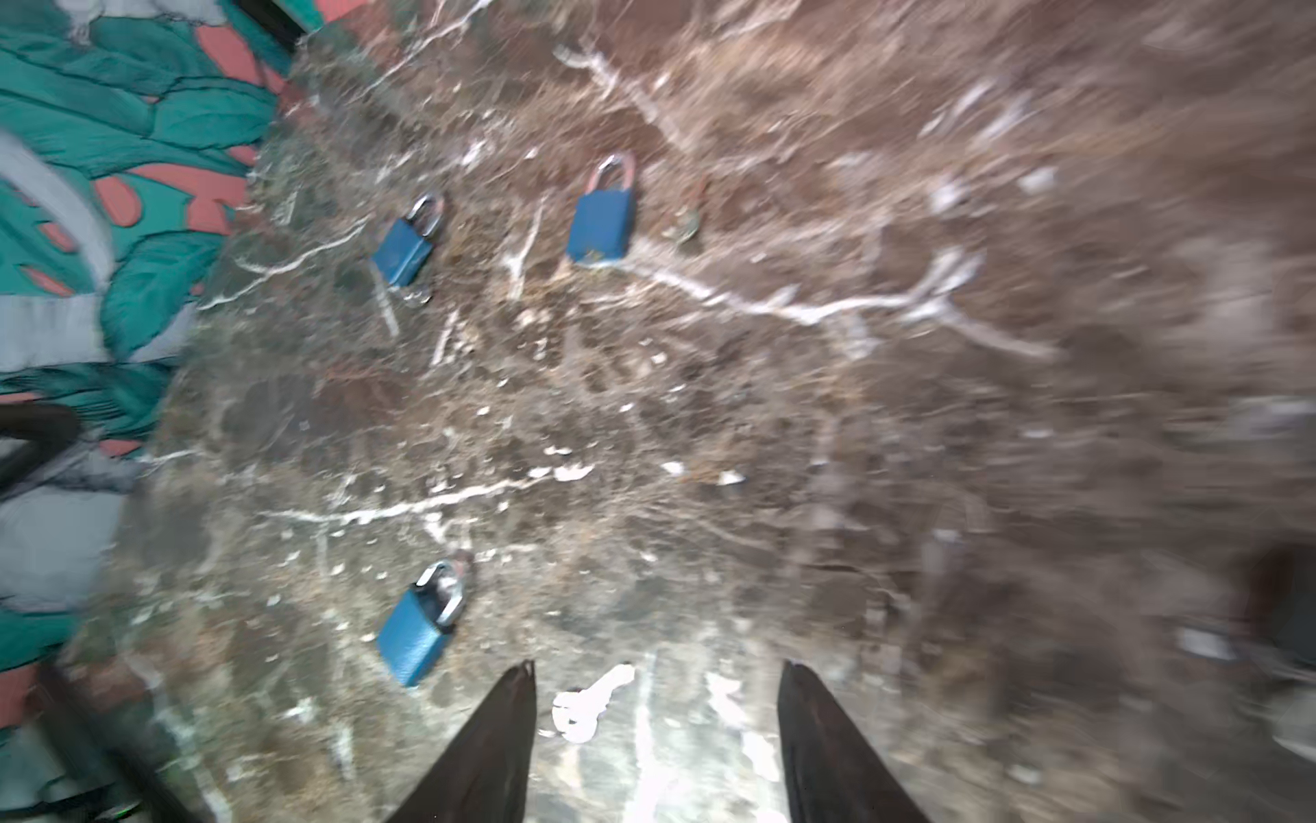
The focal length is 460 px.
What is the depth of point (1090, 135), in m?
0.178
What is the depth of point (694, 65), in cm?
27.8
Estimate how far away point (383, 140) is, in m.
0.426
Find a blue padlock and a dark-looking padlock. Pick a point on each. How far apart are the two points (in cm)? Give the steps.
Blue padlock: pixel (418, 629), depth ≈ 24.6 cm
Dark-looking padlock: pixel (605, 210), depth ≈ 26.3 cm
Offset across the image ≈ 23.8 cm
Depth offset = 26.3 − 24.6 = 1.7 cm
Straight-line distance = √(offset across the image² + depth offset²) = √(23.8² + 1.7²) = 23.9 cm
